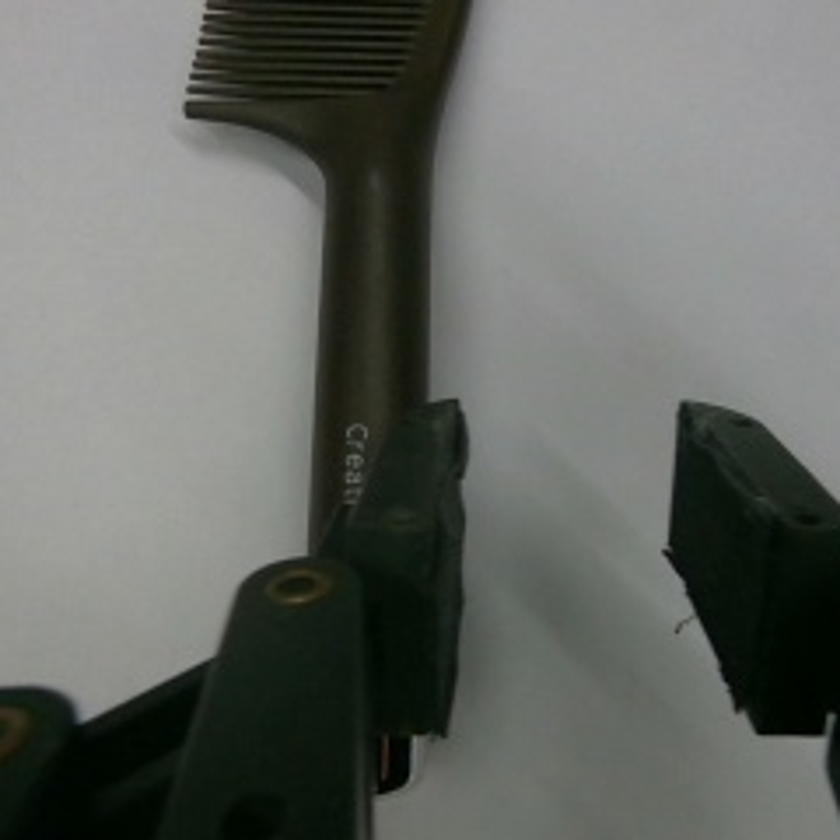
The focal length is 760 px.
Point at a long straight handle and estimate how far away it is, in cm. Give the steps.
Location: (376, 239)
Endpoints: (321, 349), (429, 355)
Size in the image = √((429 - 321)² + (355 - 349)²) = 108 px
Physical size ≈ 1.8 cm
Depth = focal length · physical size / size in the image = 760 · 1.8 / 108 = 12.7 cm
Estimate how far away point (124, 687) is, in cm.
12.2
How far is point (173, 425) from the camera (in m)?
0.131
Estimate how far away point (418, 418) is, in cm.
10.0
